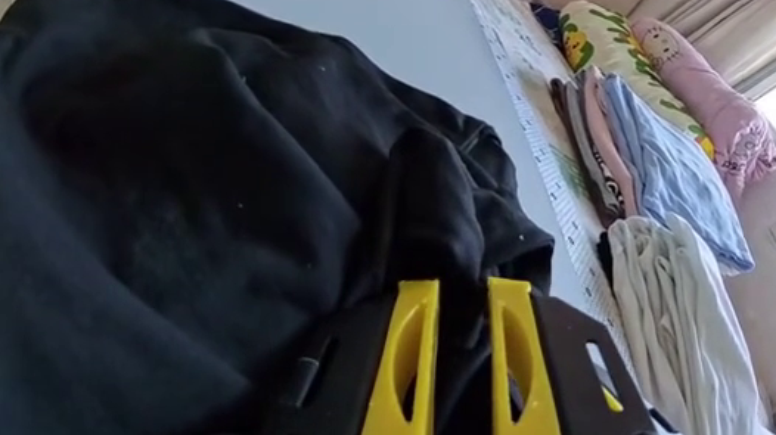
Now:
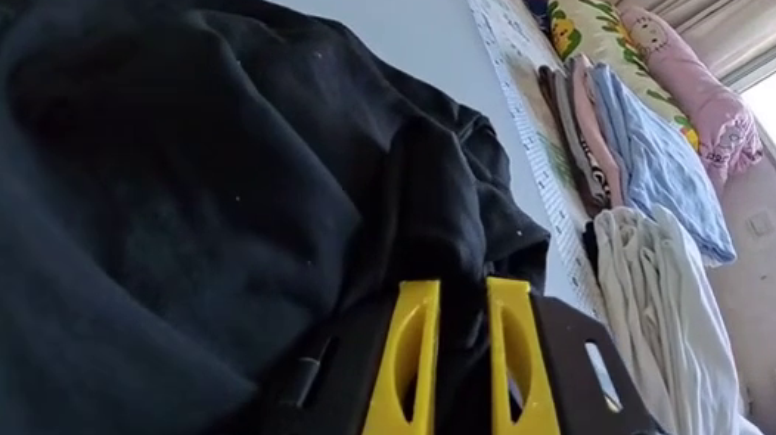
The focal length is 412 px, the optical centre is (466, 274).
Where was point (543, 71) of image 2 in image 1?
[555, 83]
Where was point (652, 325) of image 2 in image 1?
[669, 334]
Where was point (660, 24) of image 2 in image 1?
[671, 33]
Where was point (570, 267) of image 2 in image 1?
[583, 278]
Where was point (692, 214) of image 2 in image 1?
[708, 222]
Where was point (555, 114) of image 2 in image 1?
[567, 126]
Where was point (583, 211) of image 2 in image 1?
[597, 222]
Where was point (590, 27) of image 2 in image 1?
[602, 39]
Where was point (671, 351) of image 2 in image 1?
[689, 361]
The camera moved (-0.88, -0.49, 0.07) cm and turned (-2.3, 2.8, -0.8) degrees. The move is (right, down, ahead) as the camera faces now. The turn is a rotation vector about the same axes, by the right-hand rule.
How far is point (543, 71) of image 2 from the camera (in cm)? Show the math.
Match in image 1: (555, 83)
Lens distortion: too large to triangulate
Depth ≈ 91.8 cm
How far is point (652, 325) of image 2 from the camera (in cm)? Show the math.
Match in image 1: (669, 334)
Lens distortion: too large to triangulate
Depth ≈ 52.1 cm
